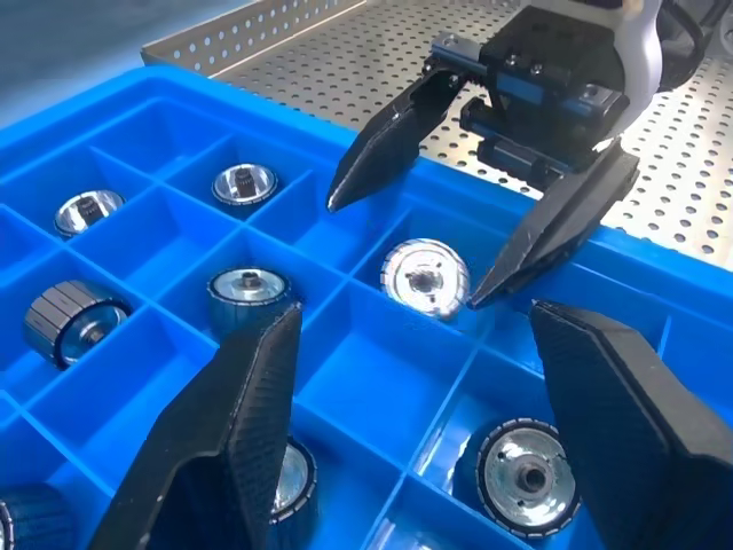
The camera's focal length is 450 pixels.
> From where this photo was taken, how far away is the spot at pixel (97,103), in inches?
About 9.0 in from the camera.
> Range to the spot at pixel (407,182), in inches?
About 7.8 in.
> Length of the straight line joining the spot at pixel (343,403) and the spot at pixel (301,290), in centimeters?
Somewhere around 5.3 cm.
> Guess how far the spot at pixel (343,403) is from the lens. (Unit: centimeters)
Approximately 18.5 cm.
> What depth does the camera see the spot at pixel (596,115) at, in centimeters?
14.6 cm, roughly.
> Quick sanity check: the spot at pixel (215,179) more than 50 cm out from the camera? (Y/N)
N
